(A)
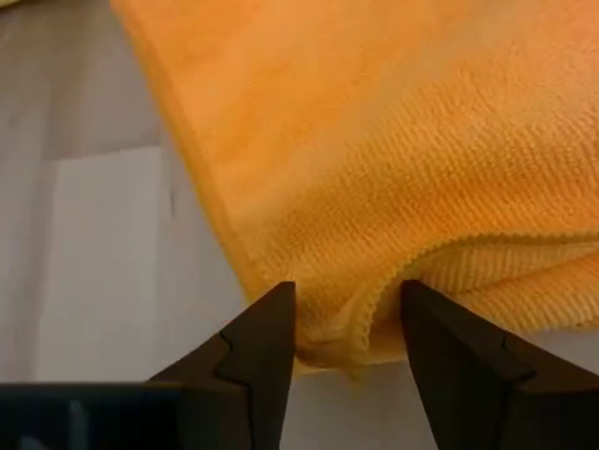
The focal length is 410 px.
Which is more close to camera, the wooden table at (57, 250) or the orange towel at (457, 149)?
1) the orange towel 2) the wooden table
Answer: 1
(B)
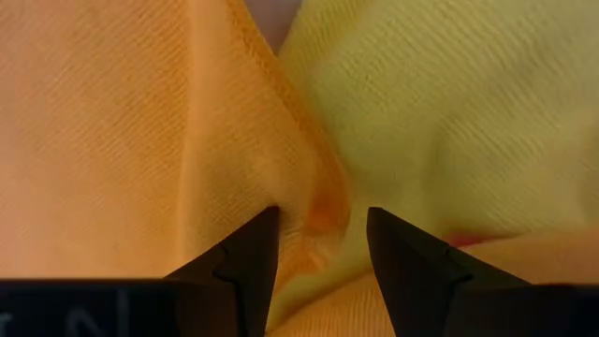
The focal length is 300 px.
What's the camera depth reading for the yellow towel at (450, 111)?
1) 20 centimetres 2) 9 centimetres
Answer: 2
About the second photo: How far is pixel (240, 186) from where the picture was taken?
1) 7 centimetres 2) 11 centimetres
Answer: 2
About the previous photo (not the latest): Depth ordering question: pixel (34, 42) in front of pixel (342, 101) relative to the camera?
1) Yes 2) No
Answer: 2
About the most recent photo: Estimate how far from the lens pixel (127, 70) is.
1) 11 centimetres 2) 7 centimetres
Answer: 1
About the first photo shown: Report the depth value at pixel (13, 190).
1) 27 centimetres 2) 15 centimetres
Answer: 2
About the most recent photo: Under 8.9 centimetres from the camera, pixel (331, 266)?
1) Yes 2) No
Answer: 2
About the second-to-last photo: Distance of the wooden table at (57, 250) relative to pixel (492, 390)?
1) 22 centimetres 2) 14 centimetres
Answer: 2
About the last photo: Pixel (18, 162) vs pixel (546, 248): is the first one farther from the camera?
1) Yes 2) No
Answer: 1
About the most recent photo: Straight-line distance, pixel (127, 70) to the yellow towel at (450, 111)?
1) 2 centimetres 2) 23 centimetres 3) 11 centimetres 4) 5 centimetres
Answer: 3
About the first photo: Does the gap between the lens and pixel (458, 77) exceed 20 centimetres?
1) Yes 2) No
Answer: 2
